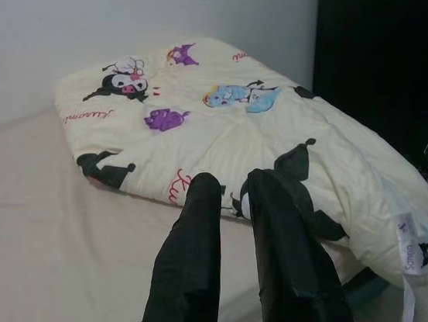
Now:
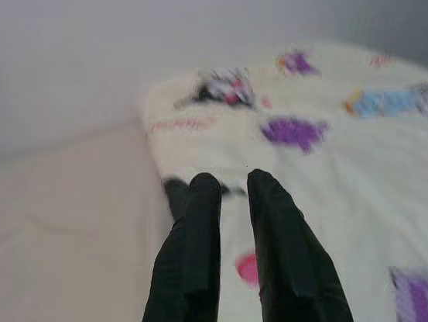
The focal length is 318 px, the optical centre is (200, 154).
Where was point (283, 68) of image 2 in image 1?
[171, 60]
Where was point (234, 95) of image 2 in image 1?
[132, 87]
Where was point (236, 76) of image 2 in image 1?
[134, 69]
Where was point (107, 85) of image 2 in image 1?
[23, 79]
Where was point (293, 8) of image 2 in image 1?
[178, 9]
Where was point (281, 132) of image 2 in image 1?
[157, 120]
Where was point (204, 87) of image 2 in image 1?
[109, 79]
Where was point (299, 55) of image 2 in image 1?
[185, 48]
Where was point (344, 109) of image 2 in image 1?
[204, 100]
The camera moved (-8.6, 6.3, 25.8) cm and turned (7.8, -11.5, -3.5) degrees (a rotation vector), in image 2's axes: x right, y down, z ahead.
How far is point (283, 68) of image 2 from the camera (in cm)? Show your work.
Match in image 1: (171, 60)
Lens distortion: small
Without the rotation = (171, 60) rotated by (-7.8, 11.5, 3.5) degrees = (239, 106)
Parallax in x = 239 − 283 = -44 px
Pixels from centre = 239 − 200 = 39 px
Depth = (focal length × move right − pixels from centre × move ahead) ÷ parallax = (318 × (-8.6) − 39 × 25.8) ÷ (-44) = (-2734.8 − 1006.2) ÷ (-44) = -3741 ÷ (-44) = 85.0 cm
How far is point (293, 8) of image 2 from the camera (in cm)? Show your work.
Match in image 1: (178, 9)
Lens distortion: small
Without the rotation = (178, 9) rotated by (-7.8, 11.5, 3.5) degrees = (249, 59)
Parallax in y = 59 − 8 = 51 px
Pixels from centre = 59 − 154 = -95 px
Depth = (focal length × move down − pixels from centre × move ahead) ÷ parallax = (318 × 6.3 − (-95) × 25.8) ÷ 51 = (2003.4 − (-2451)) ÷ 51 = 4454.4 ÷ 51 = 87.3 cm
